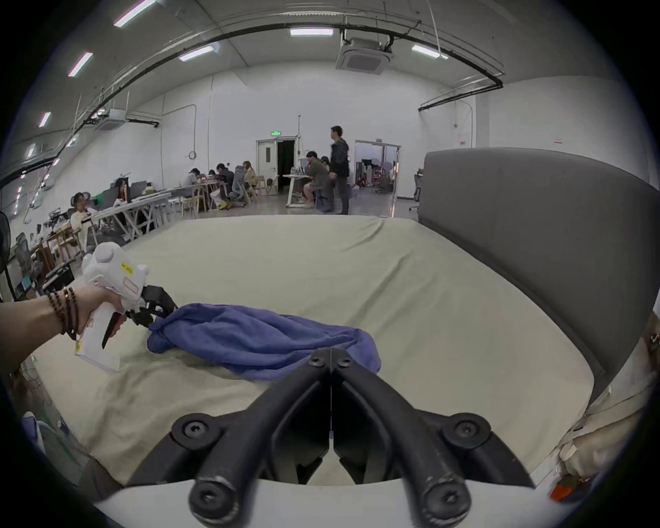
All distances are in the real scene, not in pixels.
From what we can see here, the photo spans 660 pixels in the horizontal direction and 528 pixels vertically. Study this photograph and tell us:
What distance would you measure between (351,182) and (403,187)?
2.27 meters

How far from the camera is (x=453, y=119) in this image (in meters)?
5.45

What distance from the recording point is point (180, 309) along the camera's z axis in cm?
29.7

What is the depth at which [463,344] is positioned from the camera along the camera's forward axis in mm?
314

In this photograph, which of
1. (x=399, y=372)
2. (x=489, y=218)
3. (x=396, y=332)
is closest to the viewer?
(x=399, y=372)

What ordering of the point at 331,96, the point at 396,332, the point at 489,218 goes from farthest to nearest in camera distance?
the point at 331,96 → the point at 489,218 → the point at 396,332

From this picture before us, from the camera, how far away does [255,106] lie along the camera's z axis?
505.4 cm

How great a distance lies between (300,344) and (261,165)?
725.2 centimetres

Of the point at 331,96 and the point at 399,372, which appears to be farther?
the point at 331,96

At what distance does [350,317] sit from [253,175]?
5.76 meters

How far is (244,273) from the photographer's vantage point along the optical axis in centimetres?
55.3

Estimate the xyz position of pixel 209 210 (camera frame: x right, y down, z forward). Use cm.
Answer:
(-306.1, -135.9, 426.7)

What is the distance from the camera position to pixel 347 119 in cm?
558.7

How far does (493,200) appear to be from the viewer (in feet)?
1.95

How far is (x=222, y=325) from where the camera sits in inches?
11.52

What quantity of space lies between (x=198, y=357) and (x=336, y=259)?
0.50 metres

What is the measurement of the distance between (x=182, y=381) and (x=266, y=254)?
0.51 meters

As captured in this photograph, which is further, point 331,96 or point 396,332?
point 331,96

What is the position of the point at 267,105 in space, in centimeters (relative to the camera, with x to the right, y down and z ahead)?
(-217.9, -553.8, 509.3)

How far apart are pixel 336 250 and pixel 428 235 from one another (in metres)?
0.58

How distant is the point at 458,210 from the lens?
84.3cm

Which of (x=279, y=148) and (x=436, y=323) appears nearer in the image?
(x=436, y=323)

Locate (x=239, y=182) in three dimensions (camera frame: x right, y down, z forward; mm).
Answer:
(-2174, -1959, 4099)
